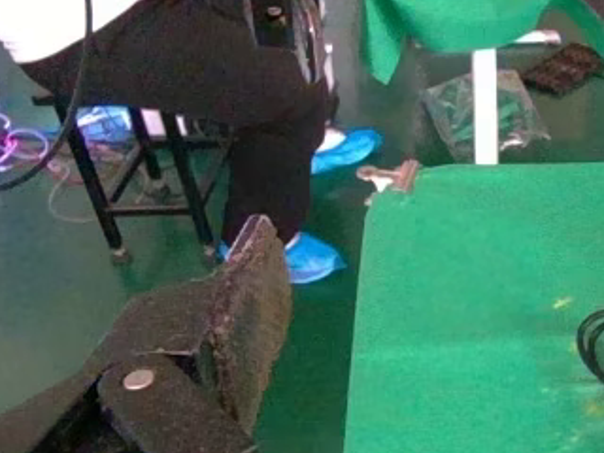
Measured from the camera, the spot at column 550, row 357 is 27 in away.
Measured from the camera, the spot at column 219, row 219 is 81 in away.
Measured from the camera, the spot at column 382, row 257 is 32 in away.
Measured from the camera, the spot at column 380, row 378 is 27 in away.
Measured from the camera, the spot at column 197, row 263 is 79 in away.
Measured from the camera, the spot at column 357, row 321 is 30 in away.
